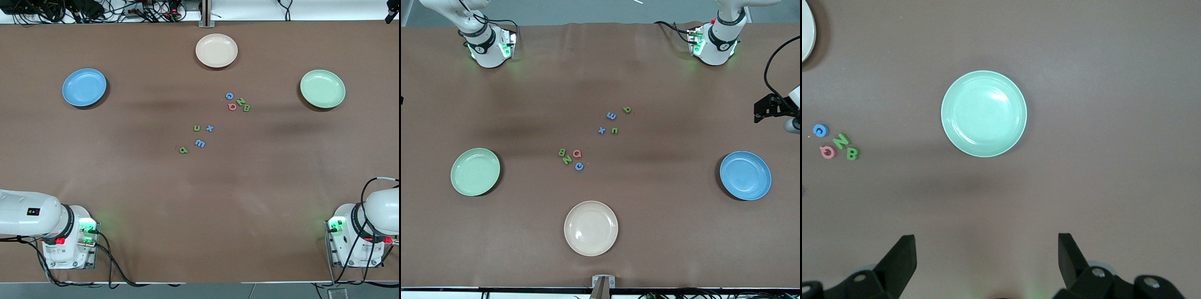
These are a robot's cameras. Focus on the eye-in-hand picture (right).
10 centimetres wide hole, the green plate at [983, 114] pass or not
(A) No
(B) Yes
Answer: A
Give the depth of the green plate at [983, 114] relative to the camera.
(A) 31 centimetres
(B) 107 centimetres
(C) 58 centimetres
(D) 17 centimetres
Answer: C
